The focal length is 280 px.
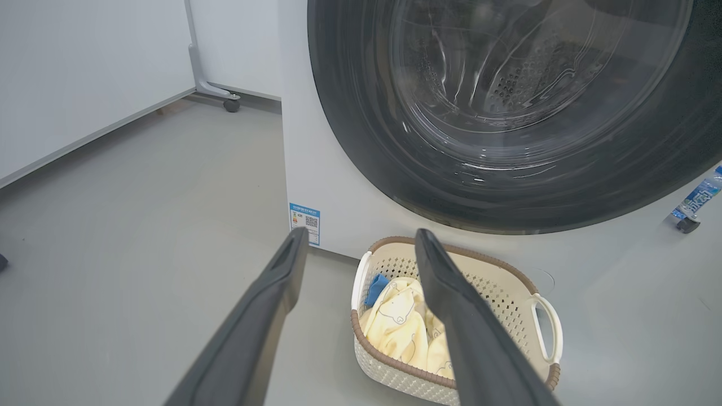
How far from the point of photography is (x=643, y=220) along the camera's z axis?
0.376 metres

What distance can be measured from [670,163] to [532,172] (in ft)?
0.450

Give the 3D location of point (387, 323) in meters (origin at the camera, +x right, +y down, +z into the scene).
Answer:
(0.042, 0.194, 0.419)

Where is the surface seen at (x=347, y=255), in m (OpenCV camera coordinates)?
(-0.027, 0.127, 0.586)

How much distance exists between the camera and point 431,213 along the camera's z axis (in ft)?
1.392

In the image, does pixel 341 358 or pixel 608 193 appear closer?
pixel 608 193

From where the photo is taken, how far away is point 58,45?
609 millimetres

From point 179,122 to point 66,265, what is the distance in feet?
2.108

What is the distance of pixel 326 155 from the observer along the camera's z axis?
1.464 ft

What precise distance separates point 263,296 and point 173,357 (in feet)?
1.621

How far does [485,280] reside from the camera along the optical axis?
495 mm

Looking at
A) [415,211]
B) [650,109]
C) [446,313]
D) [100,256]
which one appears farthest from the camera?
[100,256]

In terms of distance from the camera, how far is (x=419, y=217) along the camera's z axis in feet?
1.563

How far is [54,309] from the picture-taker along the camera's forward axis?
17.97 inches

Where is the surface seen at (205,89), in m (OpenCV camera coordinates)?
(-0.608, -0.417, 1.084)

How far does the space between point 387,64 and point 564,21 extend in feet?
0.685

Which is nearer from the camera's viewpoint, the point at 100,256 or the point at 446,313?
the point at 446,313

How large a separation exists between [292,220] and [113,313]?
344 millimetres

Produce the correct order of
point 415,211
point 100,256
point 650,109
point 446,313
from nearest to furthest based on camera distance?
point 446,313, point 650,109, point 415,211, point 100,256

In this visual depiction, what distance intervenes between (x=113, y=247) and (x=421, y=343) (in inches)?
25.13

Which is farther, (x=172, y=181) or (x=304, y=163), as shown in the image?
(x=172, y=181)

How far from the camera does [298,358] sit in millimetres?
448

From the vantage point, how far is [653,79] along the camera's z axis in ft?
0.938
